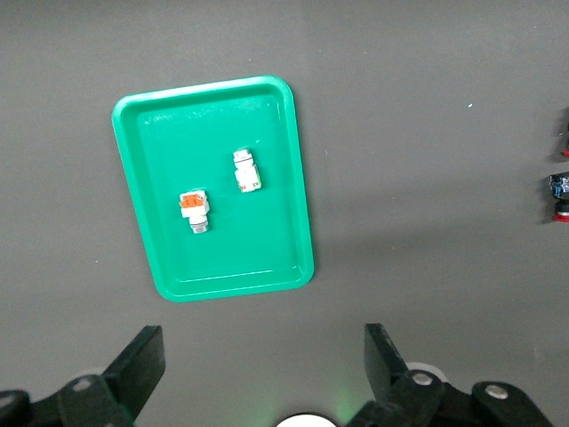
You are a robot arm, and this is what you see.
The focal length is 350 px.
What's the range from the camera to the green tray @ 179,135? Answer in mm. 526
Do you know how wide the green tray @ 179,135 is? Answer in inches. 10.2
